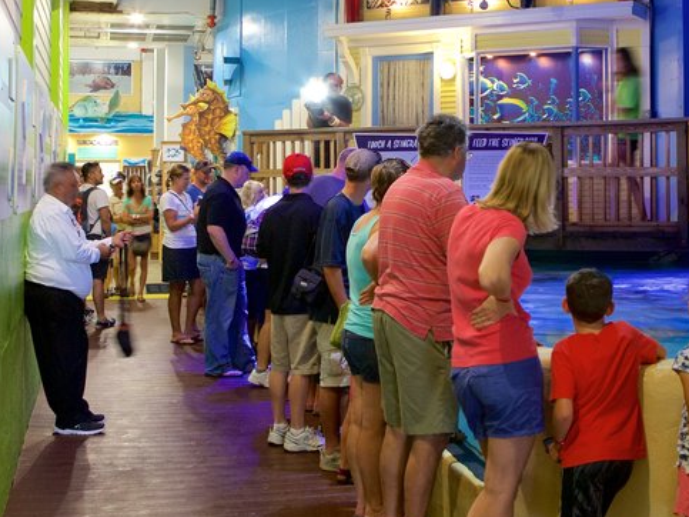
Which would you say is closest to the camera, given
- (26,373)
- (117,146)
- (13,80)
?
(13,80)

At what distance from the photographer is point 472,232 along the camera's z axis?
3624mm

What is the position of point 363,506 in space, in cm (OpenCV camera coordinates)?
(9, 119, 518)

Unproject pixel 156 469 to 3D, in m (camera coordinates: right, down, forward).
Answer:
(-1.07, 1.20, 6.25)

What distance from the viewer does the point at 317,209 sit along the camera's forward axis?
667 centimetres

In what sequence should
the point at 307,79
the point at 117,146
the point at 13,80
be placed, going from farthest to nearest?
the point at 117,146 > the point at 307,79 > the point at 13,80

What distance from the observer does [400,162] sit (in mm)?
5085

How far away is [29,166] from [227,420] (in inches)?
85.0

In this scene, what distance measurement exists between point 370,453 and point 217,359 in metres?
4.46

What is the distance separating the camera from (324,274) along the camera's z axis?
576 centimetres

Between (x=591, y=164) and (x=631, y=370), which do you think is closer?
(x=631, y=370)

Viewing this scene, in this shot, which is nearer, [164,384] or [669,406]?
[669,406]

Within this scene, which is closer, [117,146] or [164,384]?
[164,384]

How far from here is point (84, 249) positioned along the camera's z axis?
6.62 meters

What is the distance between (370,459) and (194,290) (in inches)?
242

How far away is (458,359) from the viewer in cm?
371

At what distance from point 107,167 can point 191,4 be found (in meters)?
6.19

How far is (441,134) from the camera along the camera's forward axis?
4.09m

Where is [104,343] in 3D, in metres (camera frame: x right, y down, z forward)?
(-2.49, 0.88, 11.41)

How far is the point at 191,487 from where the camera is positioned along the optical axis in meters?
5.86

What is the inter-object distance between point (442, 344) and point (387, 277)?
0.36m

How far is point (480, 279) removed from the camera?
3.49 metres

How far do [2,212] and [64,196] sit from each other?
189 cm
